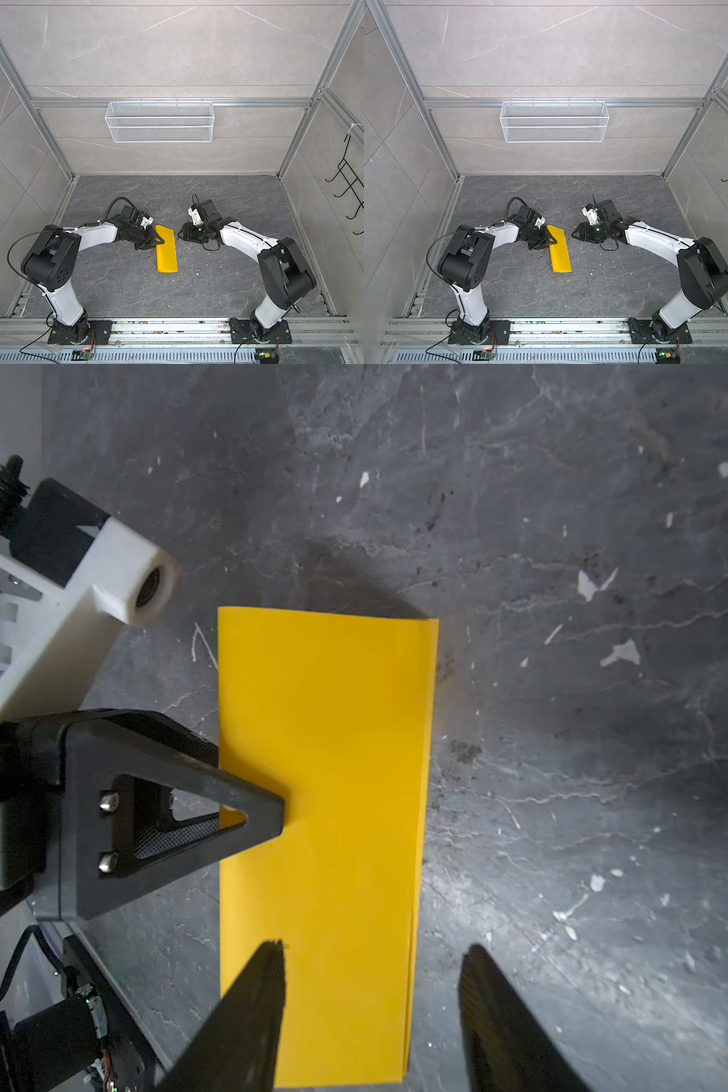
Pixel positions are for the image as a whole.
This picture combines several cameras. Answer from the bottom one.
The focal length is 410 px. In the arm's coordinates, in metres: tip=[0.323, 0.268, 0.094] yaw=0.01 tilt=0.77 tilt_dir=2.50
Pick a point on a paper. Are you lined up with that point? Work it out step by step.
Paper: pixel (325, 742)
Spot straight below the gripper: (496, 861)
Error right in the picture: about -0.062 m
Error up in the picture: about 0.043 m
Picture right, in the arm's axes = (cos(yaw), sin(yaw)) = (cos(0.01), sin(0.01)) = (1.000, 0.010)
Picture up, in the arm's axes = (-sin(yaw), cos(yaw)) = (-0.010, 1.000)
Move = error right * picture right + error up * picture up = -0.062 * (1.000, 0.010) + 0.043 * (-0.010, 1.000) = (-0.062, 0.042) m
Target = tip + move = (0.323, 0.268) + (-0.062, 0.042) = (0.261, 0.310) m
Distance to move = sqrt((-0.062)^2 + 0.042^2) = 0.075 m
Lined up (within 0.02 m)? 0.075 >= 0.02, so no
